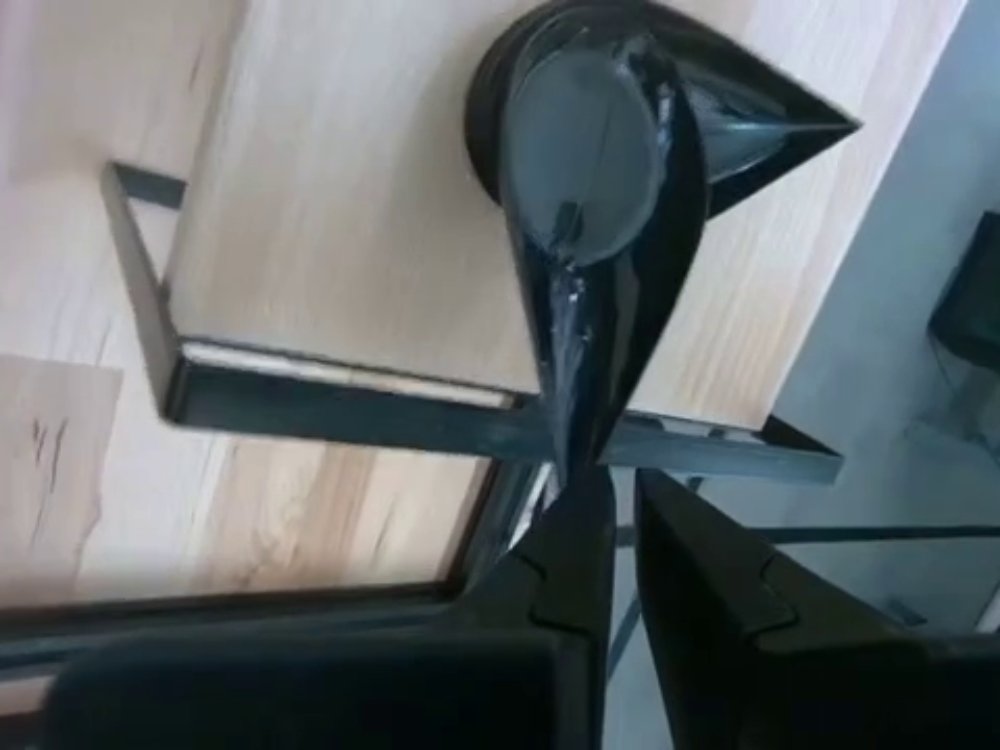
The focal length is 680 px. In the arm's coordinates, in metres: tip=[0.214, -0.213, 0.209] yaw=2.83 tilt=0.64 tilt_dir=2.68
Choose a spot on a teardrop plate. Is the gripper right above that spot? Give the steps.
Teardrop plate: at (609, 144)
Where the gripper would land: (558, 441)
Offset right in the picture ≈ 0.025 m
Offset up in the picture ≈ 0.048 m
Picture right, in the arm's axes = (cos(yaw), sin(yaw)) = (cos(2.83), sin(2.83)) = (-0.952, 0.307)
Picture up, in the arm's axes = (-sin(yaw), cos(yaw)) = (-0.307, -0.952)
Move = offset right × picture right + offset up × picture up = 0.025 × (-0.952, 0.307) + 0.048 × (-0.307, -0.952) = (-0.039, -0.038) m
Goal = tip + move = (0.214, -0.213) + (-0.039, -0.038) = (0.175, -0.251) m
Distance to move = √((-0.039)² + (-0.038)²) = 0.054 m
Lined up (within 0.02 m)? 0.054 ≥ 0.02, so no
